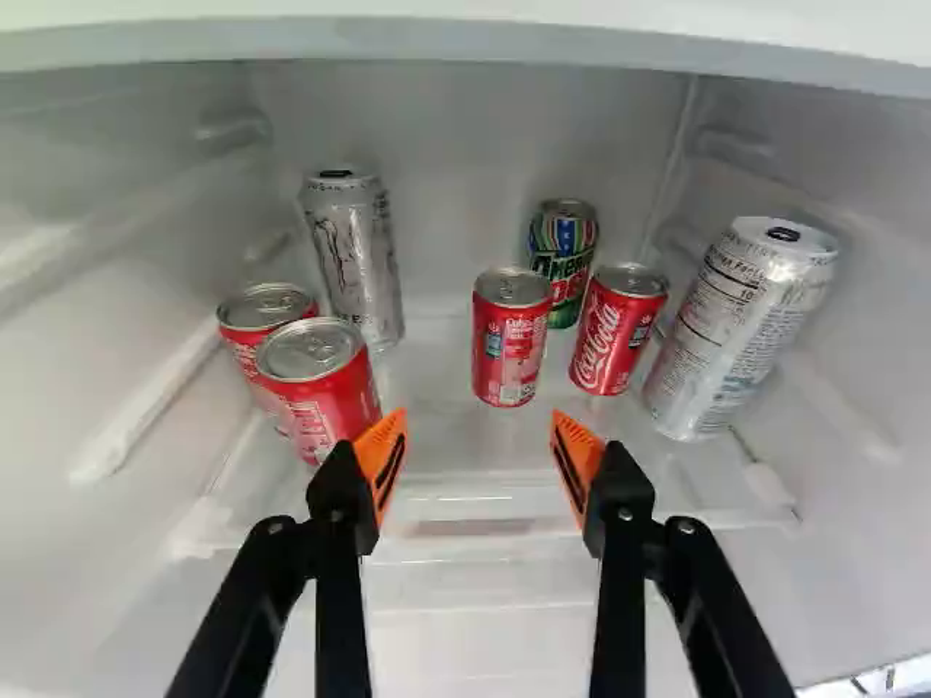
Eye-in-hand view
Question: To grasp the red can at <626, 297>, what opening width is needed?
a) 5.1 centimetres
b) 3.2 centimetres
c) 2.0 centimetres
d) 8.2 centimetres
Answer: a)

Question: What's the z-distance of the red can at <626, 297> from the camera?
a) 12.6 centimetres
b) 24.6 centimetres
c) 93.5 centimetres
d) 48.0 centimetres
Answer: b)

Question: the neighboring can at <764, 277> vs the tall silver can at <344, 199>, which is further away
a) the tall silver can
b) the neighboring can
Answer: a)

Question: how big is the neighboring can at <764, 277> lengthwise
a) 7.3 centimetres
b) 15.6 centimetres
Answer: b)

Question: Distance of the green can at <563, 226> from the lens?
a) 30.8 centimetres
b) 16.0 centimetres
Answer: a)

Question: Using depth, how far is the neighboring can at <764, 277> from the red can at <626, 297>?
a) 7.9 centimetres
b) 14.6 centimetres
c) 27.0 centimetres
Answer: a)

